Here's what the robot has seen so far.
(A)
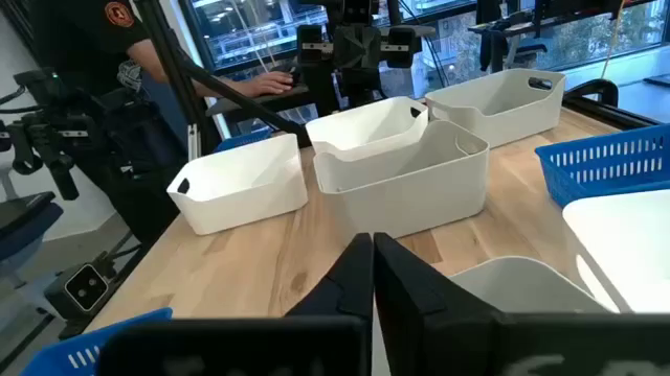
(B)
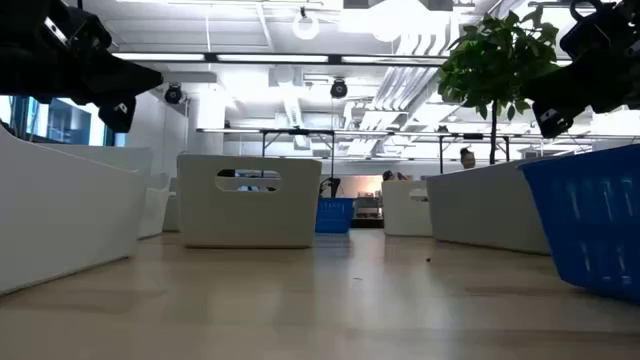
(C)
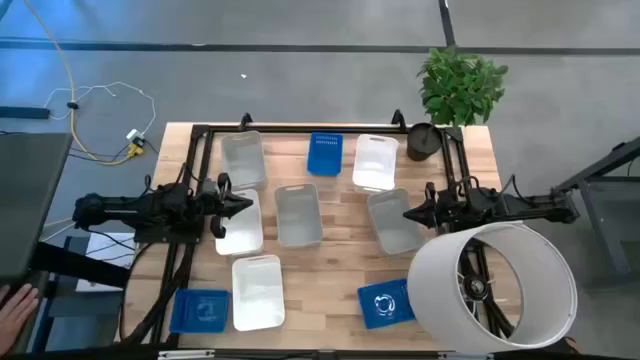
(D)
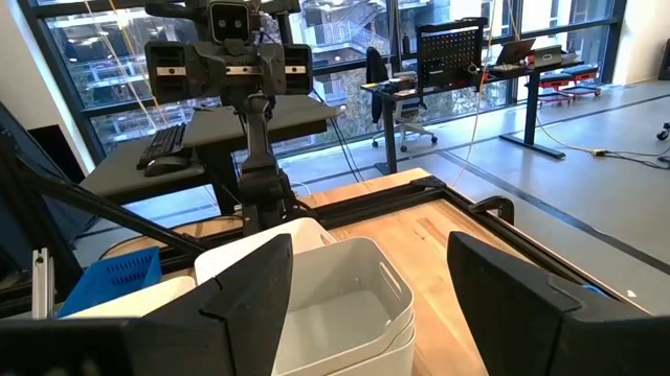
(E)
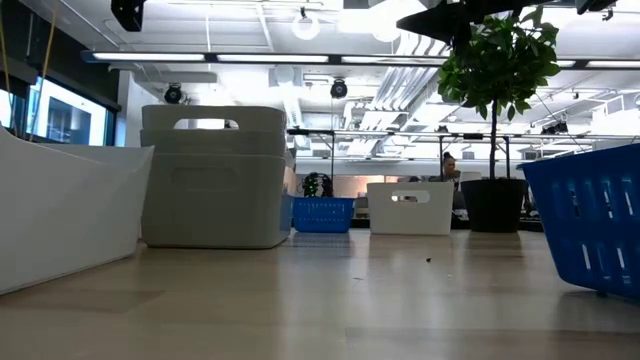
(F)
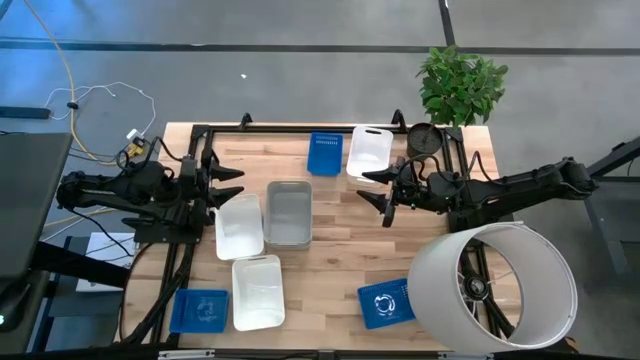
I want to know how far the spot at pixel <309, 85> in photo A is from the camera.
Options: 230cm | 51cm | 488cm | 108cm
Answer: 108cm
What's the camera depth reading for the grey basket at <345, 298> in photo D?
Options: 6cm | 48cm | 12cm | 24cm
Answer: 48cm
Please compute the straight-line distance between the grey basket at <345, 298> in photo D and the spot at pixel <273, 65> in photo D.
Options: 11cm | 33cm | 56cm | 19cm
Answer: 33cm
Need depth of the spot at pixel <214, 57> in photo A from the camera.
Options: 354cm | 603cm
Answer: 354cm
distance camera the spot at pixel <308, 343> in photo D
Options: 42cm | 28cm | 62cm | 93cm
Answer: 42cm
